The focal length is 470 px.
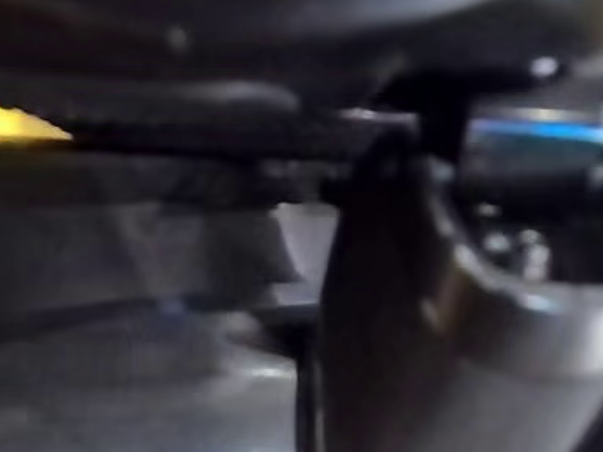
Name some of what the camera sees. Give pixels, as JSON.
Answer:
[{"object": "dark shell", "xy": [39, 358]}]

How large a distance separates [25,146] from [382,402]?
74mm

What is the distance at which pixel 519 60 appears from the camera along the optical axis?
0.186ft

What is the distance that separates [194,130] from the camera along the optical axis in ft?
0.245

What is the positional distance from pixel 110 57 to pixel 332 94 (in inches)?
0.99

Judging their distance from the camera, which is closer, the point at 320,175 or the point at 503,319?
the point at 503,319

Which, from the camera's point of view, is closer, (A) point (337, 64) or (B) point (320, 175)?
(A) point (337, 64)

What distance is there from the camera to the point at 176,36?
0.046 metres

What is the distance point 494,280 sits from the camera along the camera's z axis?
0.050 m

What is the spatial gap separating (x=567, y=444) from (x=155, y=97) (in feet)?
0.210

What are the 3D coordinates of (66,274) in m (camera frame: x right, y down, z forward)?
(-0.047, 0.010, 0.088)

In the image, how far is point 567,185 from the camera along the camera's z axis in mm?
60

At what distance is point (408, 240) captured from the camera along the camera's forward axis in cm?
5.7

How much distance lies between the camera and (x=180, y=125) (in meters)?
0.069

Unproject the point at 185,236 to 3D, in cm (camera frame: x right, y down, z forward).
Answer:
(-2.3, 0.2, 9.1)

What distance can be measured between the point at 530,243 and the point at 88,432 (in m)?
0.096

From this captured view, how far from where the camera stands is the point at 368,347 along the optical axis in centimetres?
6.3
